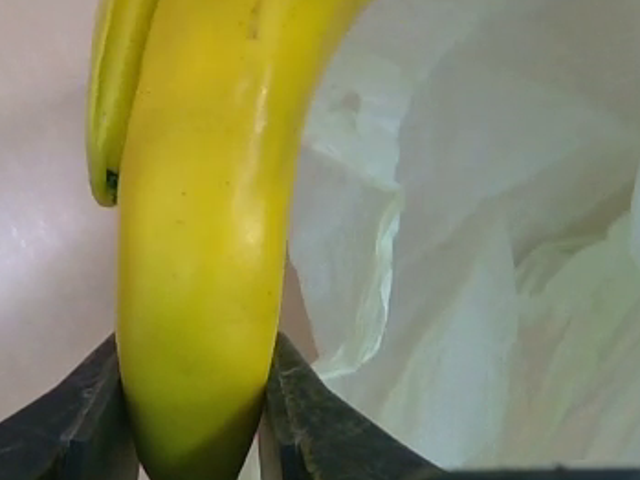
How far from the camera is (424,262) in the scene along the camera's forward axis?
0.34 meters

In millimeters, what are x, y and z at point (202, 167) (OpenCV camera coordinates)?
(-17, -10, 103)

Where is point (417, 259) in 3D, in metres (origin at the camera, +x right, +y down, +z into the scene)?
(0.044, 0.009, 0.343)

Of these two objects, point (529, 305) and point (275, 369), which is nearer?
point (275, 369)

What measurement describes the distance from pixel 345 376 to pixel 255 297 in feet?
0.74

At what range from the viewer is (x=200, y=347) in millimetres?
106

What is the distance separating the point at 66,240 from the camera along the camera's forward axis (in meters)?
0.30

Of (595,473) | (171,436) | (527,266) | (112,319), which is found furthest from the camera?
(527,266)

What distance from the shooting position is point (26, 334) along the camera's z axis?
11.50 inches

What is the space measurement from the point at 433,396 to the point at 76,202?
181 mm

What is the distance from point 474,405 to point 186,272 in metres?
0.26

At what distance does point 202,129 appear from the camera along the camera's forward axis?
10.2 cm

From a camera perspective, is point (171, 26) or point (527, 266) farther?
point (527, 266)

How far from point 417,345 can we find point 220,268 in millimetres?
243

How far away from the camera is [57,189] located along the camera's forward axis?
0.970ft

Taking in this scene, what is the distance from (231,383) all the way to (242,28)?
5.3 centimetres

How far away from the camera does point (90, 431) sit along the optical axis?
8.7 cm

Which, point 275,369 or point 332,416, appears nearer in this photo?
point 332,416

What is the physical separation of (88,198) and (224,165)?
21.5 cm

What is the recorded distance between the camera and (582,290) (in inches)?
14.23

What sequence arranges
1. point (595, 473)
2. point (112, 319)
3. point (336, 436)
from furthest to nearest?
point (112, 319), point (336, 436), point (595, 473)

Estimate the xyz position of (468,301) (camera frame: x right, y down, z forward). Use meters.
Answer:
(0.069, 0.029, 0.348)

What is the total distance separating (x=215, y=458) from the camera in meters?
0.12
